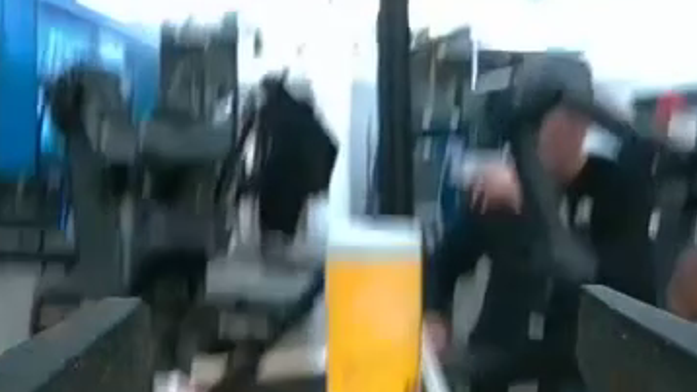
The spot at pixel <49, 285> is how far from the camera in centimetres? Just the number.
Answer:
41.2
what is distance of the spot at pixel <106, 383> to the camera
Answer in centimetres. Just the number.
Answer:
8.3
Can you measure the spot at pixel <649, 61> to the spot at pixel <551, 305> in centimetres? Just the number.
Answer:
422.1
